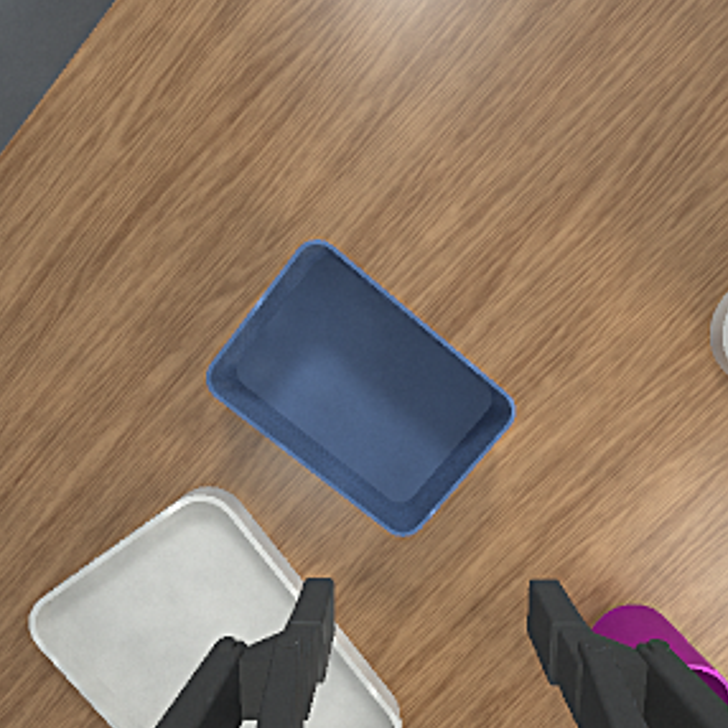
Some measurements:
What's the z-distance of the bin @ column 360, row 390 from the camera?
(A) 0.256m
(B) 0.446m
B
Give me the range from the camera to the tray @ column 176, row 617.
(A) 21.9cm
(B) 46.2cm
B
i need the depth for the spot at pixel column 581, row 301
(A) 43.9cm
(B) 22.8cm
A
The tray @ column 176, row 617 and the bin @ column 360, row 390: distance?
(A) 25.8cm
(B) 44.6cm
A
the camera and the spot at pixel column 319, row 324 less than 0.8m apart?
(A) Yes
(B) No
A
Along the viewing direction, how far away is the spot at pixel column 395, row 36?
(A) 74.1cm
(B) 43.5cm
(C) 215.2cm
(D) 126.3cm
B
